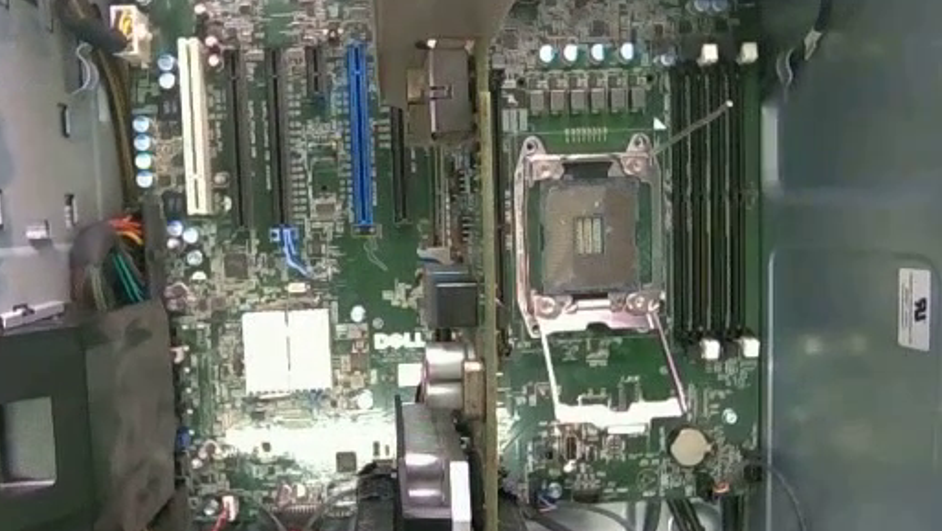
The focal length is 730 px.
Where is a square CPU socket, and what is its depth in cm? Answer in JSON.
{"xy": [588, 214], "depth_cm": 37.2}
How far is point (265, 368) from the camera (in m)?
0.370
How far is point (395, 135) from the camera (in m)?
0.362
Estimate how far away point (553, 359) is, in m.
0.379
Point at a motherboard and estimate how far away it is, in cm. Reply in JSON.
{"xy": [314, 226], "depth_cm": 37.1}
